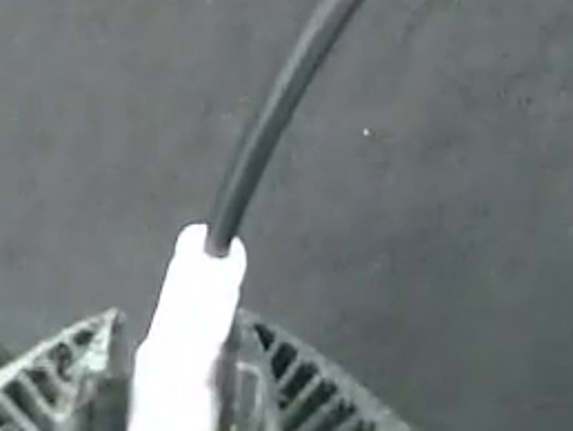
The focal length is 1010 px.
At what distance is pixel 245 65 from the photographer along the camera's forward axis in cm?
31.5

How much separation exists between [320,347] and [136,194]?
0.247ft

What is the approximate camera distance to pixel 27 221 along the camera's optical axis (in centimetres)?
32.4

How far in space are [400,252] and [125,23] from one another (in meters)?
0.115

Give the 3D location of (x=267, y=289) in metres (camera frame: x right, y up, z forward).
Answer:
(-0.006, -0.023, 0.309)

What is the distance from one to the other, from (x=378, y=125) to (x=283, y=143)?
0.097 ft

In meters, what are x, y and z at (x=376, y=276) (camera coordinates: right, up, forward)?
(0.027, -0.018, 0.304)

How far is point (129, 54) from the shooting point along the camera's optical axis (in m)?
0.322

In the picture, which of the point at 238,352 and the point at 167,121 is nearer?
the point at 238,352

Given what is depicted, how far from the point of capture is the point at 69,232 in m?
0.321

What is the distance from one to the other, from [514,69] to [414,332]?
83mm

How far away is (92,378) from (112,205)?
20.7 cm

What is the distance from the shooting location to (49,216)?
323mm

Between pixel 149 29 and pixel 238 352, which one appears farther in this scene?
pixel 149 29

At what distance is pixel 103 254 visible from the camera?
0.319 metres

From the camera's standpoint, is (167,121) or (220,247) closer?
(220,247)

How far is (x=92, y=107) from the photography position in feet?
1.059

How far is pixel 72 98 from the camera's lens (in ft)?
1.064

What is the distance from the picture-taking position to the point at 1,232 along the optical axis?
326 mm

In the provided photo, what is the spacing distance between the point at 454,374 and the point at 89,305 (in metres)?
0.115

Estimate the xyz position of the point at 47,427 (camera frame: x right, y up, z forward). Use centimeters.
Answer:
(-2.6, -2.3, 10.9)
